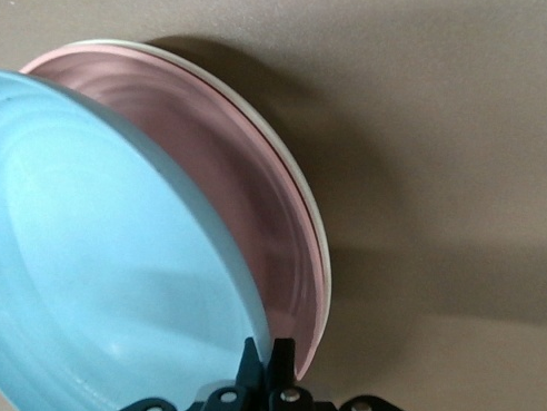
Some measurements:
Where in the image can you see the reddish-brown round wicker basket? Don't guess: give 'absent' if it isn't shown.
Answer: absent
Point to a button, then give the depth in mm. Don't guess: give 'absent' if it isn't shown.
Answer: absent
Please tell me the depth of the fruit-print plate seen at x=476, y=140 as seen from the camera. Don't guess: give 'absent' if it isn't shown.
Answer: absent
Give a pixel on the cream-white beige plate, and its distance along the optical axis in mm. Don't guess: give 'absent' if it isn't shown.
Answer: x=320, y=250, 184 millimeters
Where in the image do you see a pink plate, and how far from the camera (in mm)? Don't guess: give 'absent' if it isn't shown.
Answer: x=230, y=191, 199 millimeters
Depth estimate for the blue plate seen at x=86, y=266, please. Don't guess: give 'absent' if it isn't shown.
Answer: About 214 millimeters
